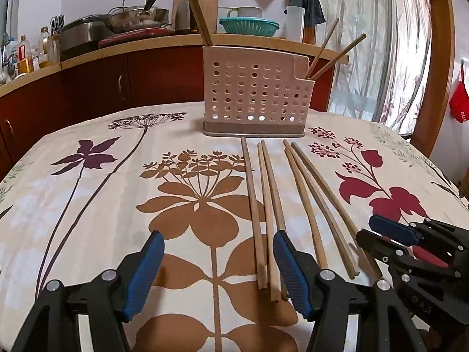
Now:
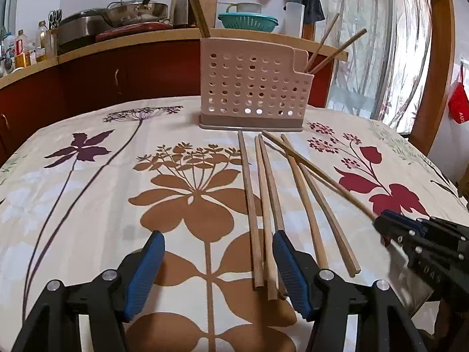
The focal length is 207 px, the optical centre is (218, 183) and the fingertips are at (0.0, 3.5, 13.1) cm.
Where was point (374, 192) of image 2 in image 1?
[374, 195]
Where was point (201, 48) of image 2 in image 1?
[204, 56]
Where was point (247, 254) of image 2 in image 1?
[251, 258]
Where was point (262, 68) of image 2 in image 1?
[264, 76]
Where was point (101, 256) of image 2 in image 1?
[111, 262]
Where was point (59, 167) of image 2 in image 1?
[66, 175]
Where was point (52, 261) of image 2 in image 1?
[62, 267]
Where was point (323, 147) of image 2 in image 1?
[324, 152]
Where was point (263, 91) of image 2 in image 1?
[265, 98]
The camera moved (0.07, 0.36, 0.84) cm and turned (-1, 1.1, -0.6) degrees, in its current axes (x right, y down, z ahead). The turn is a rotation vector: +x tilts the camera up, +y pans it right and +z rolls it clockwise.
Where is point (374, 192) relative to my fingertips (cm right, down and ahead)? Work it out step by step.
In image 1: (374, 195)
Lens distortion: too large to triangulate
Estimated depth ~ 21.6 cm
Right of the camera ~ 20.7 cm
Down from the camera ~ 1.2 cm
From the fingertips = (right, down, depth) - fingertips = (20.7, 1.2, 21.6) - (0.0, 3.5, 13.1) = (20.7, -2.3, 8.5) cm
If I closed now, would that point be between the fingertips? no
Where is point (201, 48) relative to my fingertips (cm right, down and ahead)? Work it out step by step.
In image 1: (204, 56)
Lens distortion: too large to triangulate
Estimated depth ~ 24.8 cm
Right of the camera ~ -2.5 cm
Down from the camera ~ -19.2 cm
From the fingertips = (right, down, depth) - fingertips = (-2.5, -19.2, 24.8) - (0.0, 3.5, 13.1) = (-2.5, -22.7, 11.7) cm
If I closed now, would that point be between the fingertips? no
